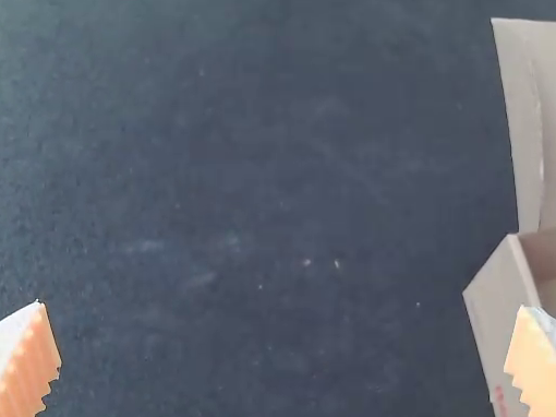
What's the as-the-crow-flies distance from pixel [482, 302] to pixel [181, 294] (centimetres)?
19.5 centimeters
Find the depth of pixel [425, 170]. Give it in centimetres.
44.7 centimeters
What's the difference between how far pixel [136, 140] is and how far pixel [366, 330] is from the camera (centimetres)?
6.6 centimeters
Quick one: depth of pixel [181, 294] (centimetres)?
38.4 centimeters
